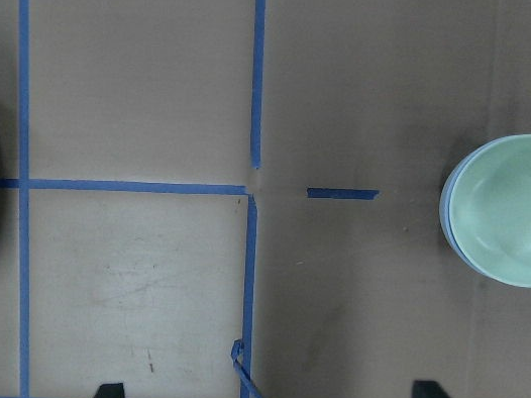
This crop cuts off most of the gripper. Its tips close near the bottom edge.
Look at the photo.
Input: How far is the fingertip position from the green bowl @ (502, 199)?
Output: 41.2 centimeters
